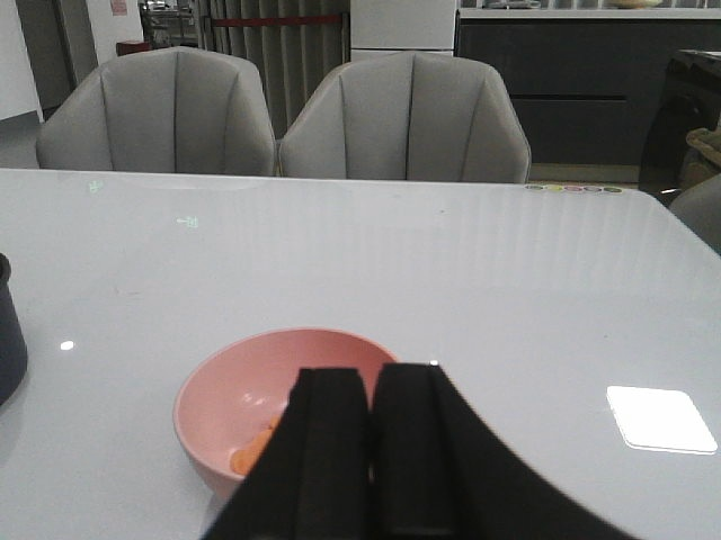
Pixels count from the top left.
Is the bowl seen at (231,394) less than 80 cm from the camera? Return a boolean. True
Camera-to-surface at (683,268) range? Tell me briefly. Estimated at 60.7 cm.
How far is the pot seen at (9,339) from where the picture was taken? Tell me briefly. I'd say 39.9 cm.
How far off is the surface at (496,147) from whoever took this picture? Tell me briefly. The camera is 104.5 cm from the surface at (496,147).
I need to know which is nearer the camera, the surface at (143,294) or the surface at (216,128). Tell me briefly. The surface at (143,294) sits closer.
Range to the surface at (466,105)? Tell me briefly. It's roughly 109.9 cm from the lens.
